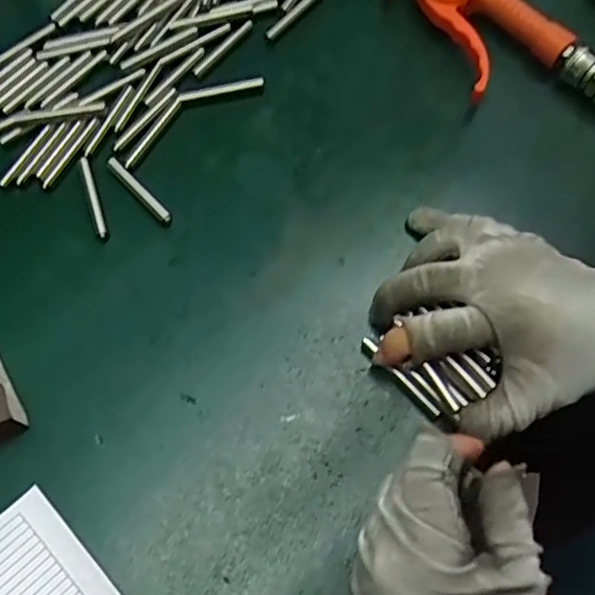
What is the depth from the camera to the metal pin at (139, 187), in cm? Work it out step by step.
Edge pixels: (107, 159), (170, 223)
Actual size across the view ~ 5.5 cm
Apparent size = sqrt((170 - 107)**2 + (223 - 159)**2) = 90 px
Focal length ~ 610 px
Distance = focal length * actual size / apparent size = 610 * 5.5 / 90 = 37.3 cm
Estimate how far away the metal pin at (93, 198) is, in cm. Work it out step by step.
Edge pixels: (82, 156), (104, 240)
Actual size across the view ~ 5.3 cm
Apparent size = sqrt((104 - 82)**2 + (240 - 156)**2) = 87 px
Distance = focal length * actual size / apparent size = 610 * 5.3 / 87 = 37.2 cm
